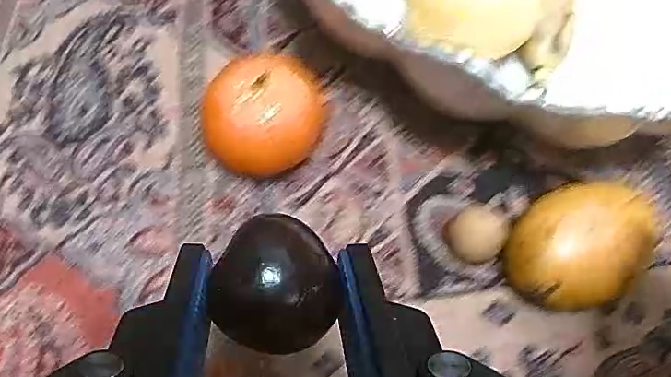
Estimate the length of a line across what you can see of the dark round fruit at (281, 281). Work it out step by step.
True size ~ 2.9 cm
Endpoints: (239, 344), (315, 233)
Size in the image = sqrt((315 - 239)**2 + (344 - 233)**2) = 135 px
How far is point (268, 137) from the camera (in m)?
0.21
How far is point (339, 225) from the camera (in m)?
0.22
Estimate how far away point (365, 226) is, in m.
0.22
